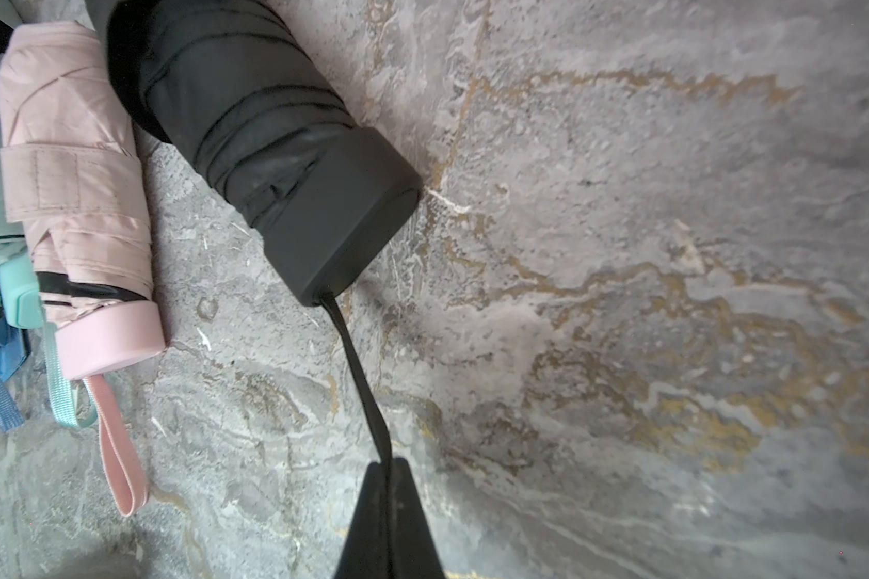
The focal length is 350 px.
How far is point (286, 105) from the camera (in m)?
0.11
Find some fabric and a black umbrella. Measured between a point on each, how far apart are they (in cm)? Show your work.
Fabric: pixel (70, 166), depth: about 15.8 cm
Black umbrella: pixel (219, 84), depth: about 11.6 cm
Gap in the image plane: about 8.9 cm
Depth gap = 15.8 - 11.6 = 4.2 cm
Straight-line distance = sqrt(gap in the image plane^2 + depth gap^2) = sqrt(8.9^2 + 4.2^2) = 9.8 cm
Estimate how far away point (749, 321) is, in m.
0.08
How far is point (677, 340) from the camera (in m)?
0.09
